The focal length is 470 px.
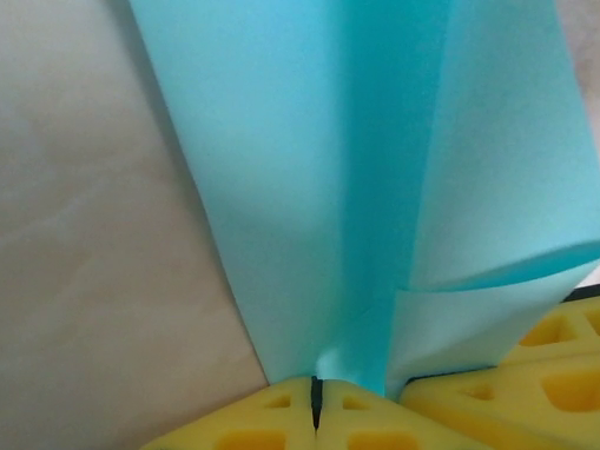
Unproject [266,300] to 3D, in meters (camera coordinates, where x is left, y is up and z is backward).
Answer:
(0.006, -0.013, -0.080)

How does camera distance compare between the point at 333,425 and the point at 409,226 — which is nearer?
the point at 333,425

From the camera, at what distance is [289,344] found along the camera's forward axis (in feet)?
0.282

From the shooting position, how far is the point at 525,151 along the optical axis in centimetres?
8.4

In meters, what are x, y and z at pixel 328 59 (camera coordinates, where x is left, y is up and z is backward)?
(-0.005, 0.026, -0.074)

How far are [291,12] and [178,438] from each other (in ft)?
0.210

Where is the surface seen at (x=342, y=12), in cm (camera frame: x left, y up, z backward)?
(-0.7, 3.3, -7.3)

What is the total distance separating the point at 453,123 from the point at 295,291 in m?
0.043

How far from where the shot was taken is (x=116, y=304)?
6.5 centimetres

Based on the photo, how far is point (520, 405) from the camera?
0.067 m

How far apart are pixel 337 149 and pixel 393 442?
0.048m

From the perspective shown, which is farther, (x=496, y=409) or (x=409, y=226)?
(x=409, y=226)

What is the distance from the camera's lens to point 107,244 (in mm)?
62

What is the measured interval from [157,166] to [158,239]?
0.41 inches

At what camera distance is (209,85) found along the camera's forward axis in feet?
0.209

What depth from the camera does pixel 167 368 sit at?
7.2cm

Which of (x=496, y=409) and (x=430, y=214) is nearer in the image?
(x=496, y=409)

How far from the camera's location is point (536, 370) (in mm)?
74

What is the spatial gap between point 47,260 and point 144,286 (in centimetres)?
1.3

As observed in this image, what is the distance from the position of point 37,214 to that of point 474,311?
75 mm

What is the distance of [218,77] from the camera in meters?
0.064
